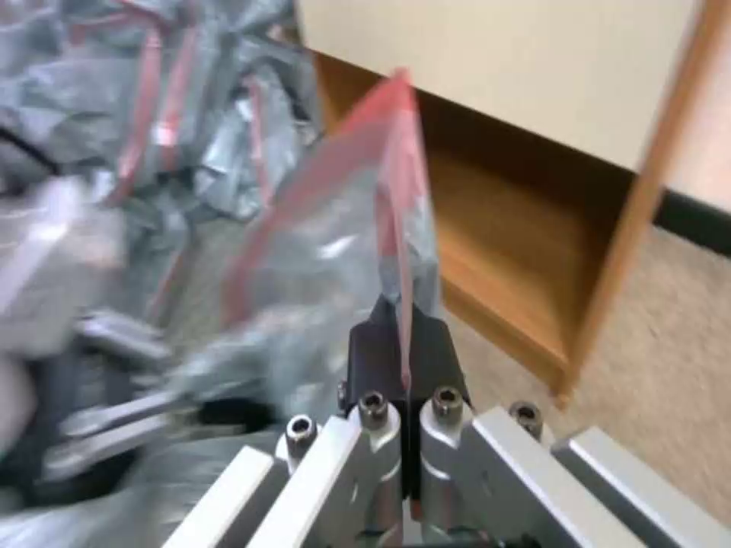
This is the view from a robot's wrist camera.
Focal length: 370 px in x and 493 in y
1. Are the camera and the surface at x=476, y=334 more than 0.7 m apart? Answer yes or no.
no
2. how much deeper in the frame is the surface at x=205, y=65 than the surface at x=483, y=169
Report lengths in m. Leave out the unit.
0.096
3. Any idea how far the surface at x=476, y=334 is from the surface at x=483, y=169 (m)? Leave out the unit.
0.221
4. depth check: the surface at x=606, y=222 beyond the surface at x=199, y=46? Answer yes or no.
no
5. Quick one: depth of the surface at x=231, y=169 (m)? Leave out the unit.
0.692
